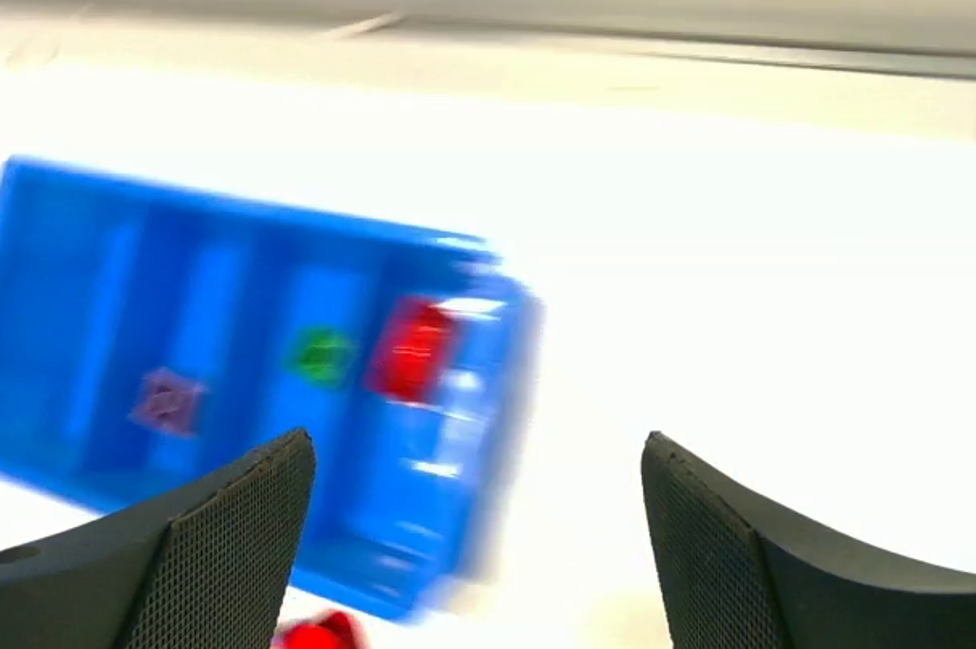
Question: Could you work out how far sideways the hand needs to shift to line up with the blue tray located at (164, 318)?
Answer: Left 23.7 cm.

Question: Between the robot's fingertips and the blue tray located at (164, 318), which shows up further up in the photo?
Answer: The blue tray located at (164, 318).

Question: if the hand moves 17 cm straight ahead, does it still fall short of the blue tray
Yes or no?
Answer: Yes.

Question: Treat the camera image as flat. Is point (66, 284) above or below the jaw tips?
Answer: Above.

